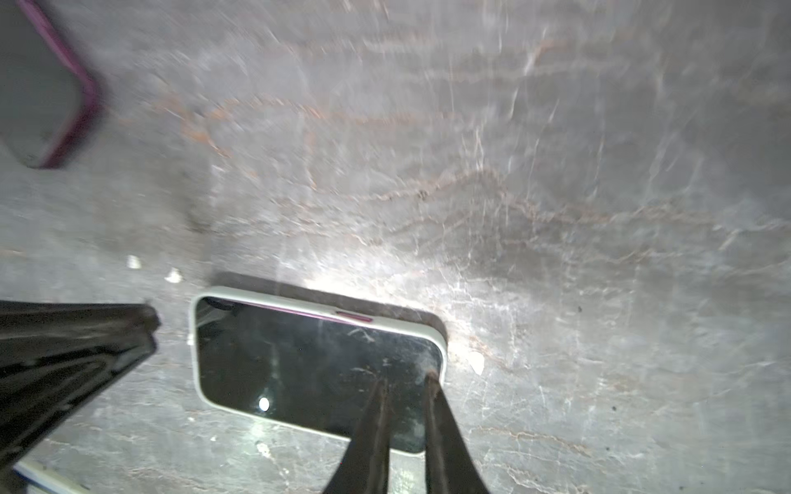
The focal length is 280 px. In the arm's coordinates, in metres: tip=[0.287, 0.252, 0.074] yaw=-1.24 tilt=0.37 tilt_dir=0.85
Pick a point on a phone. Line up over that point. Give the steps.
Phone: at (289, 361)
Where the gripper would land: (423, 316)
Error right in the image ≈ -0.077 m
Error up in the image ≈ -0.027 m
Image right, in the arm's axes = (cos(yaw), sin(yaw)) = (cos(-1.24), sin(-1.24)) = (0.325, -0.946)
Image up, in the arm's axes = (-sin(yaw), cos(yaw)) = (0.946, 0.325)
Move = error right · image right + error up · image up = -0.077 · (0.325, -0.946) + (-0.027) · (0.946, 0.325) = (-0.051, 0.064) m
New position = tip + move = (0.287, 0.252) + (-0.051, 0.064) = (0.236, 0.316) m
Length of the move = √((-0.051)² + 0.064²) = 0.082 m
Lined up before moving (within 0.02 m)? 0.082 ≥ 0.02, so no
